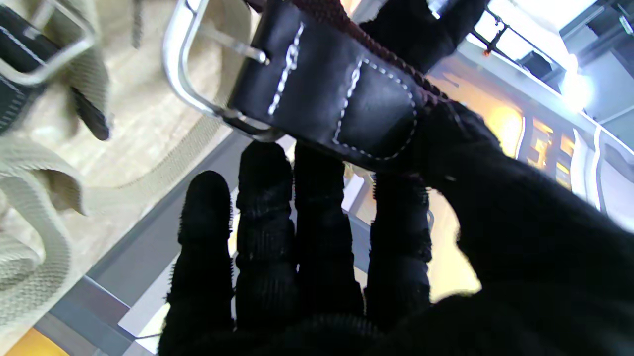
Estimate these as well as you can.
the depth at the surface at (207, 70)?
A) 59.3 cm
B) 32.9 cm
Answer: B)
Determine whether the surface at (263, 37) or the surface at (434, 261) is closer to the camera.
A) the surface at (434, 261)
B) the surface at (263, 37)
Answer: B)
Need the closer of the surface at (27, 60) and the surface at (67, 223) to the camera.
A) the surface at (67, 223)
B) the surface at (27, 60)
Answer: B)
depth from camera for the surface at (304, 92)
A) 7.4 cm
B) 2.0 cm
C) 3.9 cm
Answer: A)
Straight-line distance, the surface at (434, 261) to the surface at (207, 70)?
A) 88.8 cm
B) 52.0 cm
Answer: B)
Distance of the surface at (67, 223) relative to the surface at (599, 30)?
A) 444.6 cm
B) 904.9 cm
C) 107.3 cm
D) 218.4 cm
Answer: A)
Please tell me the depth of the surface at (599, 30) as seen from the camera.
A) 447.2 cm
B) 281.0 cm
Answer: B)
